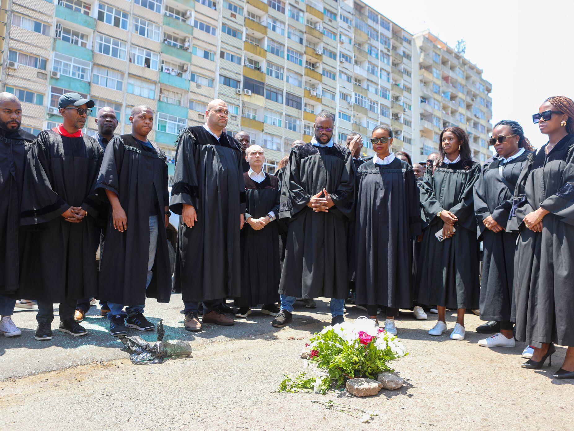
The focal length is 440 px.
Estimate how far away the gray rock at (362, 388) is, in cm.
318.0
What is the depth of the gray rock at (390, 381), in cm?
329.3
